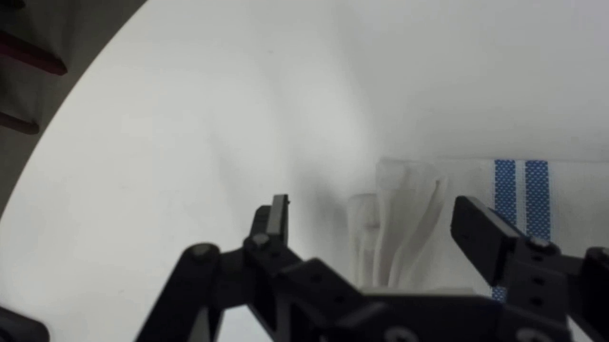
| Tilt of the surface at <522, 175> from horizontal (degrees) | 3 |
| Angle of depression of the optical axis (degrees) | 76 |
